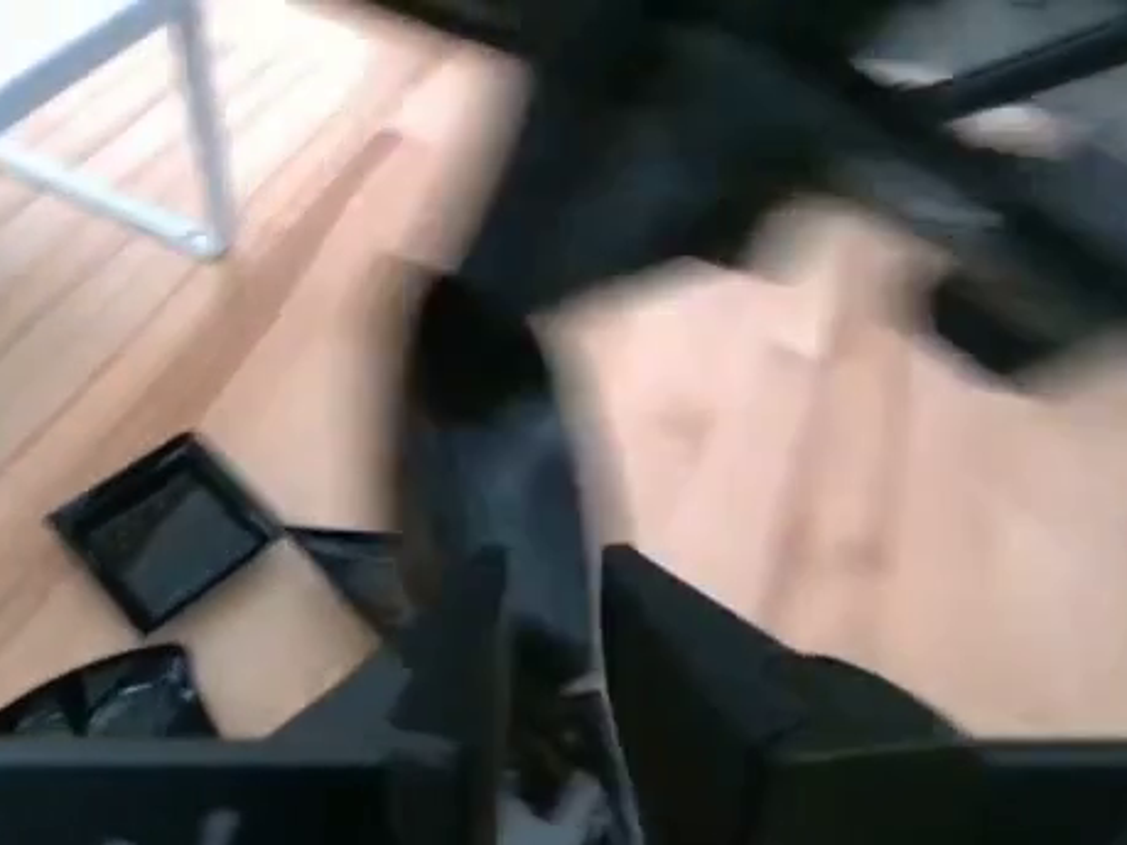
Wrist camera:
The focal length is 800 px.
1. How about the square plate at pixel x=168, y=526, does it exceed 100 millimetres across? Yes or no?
no
